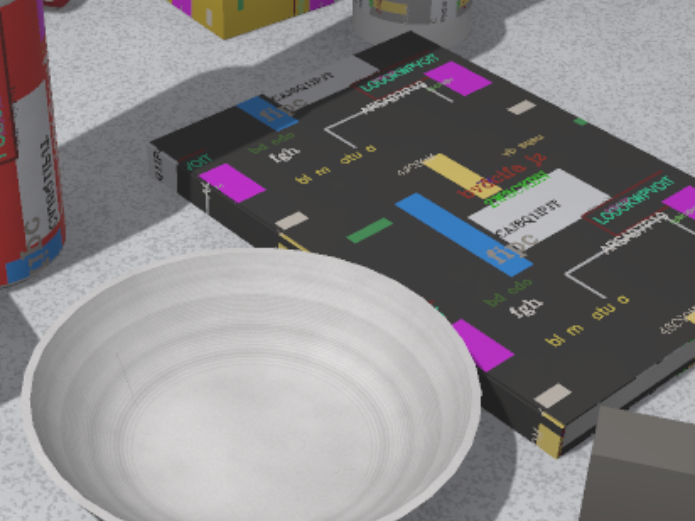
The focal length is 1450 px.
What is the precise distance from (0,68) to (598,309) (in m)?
0.23

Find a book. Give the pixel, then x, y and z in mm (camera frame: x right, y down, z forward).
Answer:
(496, 226), at (58, -13, 571)

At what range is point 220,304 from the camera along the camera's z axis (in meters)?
0.52

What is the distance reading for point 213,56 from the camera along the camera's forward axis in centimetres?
70.3

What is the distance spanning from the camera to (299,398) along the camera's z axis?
0.50m

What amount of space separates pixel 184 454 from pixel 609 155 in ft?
0.78

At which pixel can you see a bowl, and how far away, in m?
(250,403), 0.500 m

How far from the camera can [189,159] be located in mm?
602

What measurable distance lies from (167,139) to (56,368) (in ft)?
0.53

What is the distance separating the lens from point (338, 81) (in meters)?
0.66

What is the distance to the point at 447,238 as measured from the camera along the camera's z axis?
1.848ft

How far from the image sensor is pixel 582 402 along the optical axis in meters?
0.49

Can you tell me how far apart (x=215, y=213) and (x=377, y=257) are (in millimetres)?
79

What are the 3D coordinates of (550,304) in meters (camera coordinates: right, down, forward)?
(0.074, 0.016, 0.533)

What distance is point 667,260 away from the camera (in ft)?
1.83

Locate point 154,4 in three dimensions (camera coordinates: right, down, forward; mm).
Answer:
(-99, -131, 745)
